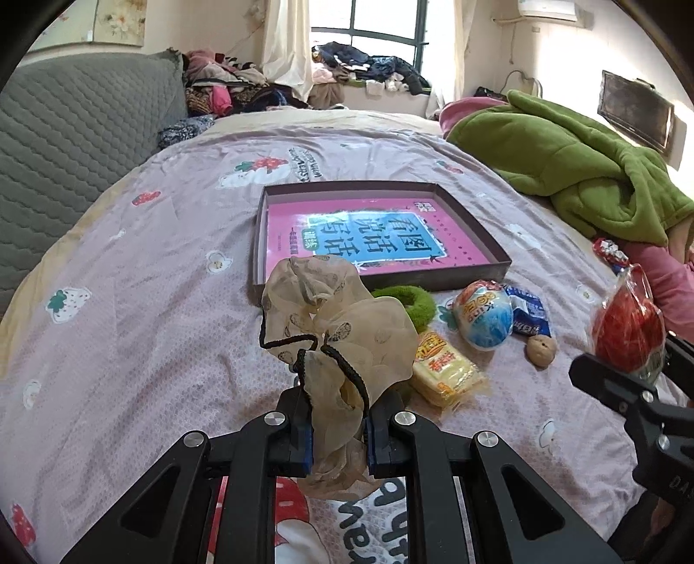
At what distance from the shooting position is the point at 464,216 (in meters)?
0.37

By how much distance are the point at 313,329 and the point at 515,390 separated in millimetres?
194

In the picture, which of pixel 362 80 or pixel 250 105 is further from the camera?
pixel 362 80

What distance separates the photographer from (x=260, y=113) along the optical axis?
1.23 metres

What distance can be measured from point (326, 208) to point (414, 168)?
0.964 feet

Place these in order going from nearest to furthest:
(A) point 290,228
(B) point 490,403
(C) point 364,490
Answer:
(C) point 364,490 < (B) point 490,403 < (A) point 290,228

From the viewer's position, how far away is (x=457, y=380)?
6.68 inches

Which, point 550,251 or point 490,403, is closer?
point 490,403

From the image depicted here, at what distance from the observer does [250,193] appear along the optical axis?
0.42 metres

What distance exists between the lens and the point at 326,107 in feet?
6.91

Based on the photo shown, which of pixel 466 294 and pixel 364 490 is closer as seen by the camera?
pixel 364 490

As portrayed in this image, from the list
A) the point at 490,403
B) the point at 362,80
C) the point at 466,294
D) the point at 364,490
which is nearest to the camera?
the point at 364,490

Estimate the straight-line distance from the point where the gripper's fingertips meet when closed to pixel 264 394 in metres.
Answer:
0.09

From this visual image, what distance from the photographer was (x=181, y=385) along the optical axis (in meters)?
0.18

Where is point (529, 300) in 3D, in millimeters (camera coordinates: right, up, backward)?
(206, -4, -244)

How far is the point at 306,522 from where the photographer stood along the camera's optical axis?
0.12 m

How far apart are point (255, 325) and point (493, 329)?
0.670 ft

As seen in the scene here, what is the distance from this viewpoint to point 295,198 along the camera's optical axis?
399mm

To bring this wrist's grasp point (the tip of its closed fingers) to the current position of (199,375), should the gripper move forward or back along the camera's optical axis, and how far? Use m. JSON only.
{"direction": "forward", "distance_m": 0.057}

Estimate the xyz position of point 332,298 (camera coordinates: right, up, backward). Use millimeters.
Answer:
(-4, 0, -109)

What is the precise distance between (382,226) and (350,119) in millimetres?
1046

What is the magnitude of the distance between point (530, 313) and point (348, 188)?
0.33m

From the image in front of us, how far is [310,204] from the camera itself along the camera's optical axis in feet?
1.31

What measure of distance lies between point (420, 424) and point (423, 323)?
5.24 inches

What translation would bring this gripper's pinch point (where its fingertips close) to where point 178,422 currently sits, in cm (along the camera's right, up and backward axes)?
(-12.3, -5.8, -2.6)

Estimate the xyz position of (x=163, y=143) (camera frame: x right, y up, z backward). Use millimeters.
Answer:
(-798, 686, -849)

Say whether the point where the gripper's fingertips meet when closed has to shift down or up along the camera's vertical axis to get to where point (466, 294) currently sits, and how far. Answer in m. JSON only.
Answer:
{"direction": "up", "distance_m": 0.037}
